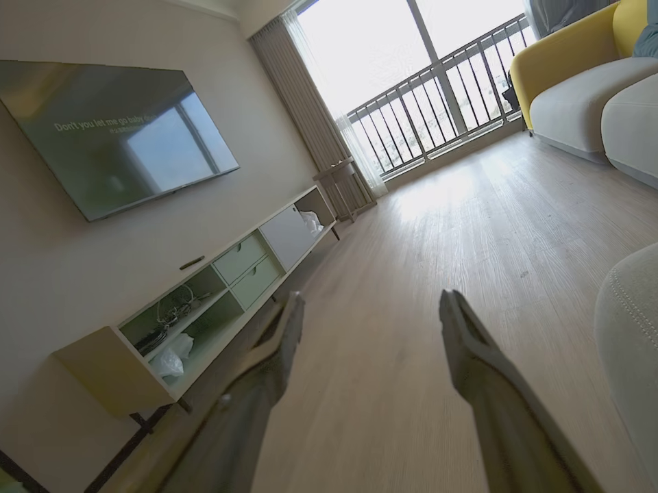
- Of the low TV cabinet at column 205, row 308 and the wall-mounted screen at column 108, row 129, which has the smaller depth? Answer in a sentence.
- For the low TV cabinet at column 205, row 308 versus the wall-mounted screen at column 108, row 129, closer to the camera is the low TV cabinet.
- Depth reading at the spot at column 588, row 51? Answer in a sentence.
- The distance between the camera and the spot at column 588, row 51 comes out to 6.0 feet.
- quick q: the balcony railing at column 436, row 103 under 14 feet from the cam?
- yes
